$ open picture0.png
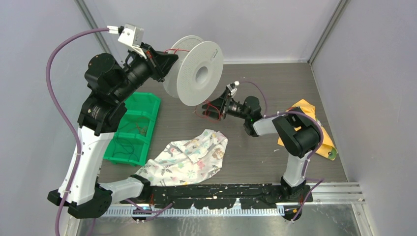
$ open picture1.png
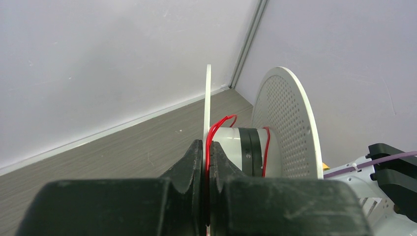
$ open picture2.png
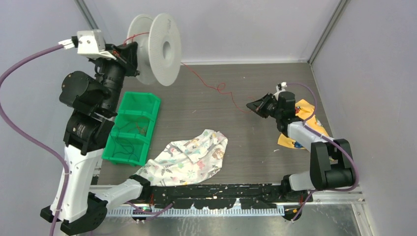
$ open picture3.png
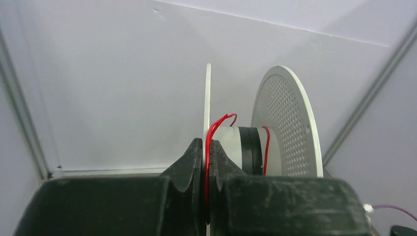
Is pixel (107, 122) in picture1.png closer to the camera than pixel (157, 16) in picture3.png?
nope
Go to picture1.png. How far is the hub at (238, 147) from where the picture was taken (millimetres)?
about 179 mm
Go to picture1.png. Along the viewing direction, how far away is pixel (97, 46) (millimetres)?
about 557 mm
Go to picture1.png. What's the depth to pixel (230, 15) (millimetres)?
about 794 mm
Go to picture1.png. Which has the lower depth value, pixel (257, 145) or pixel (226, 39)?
pixel (257, 145)
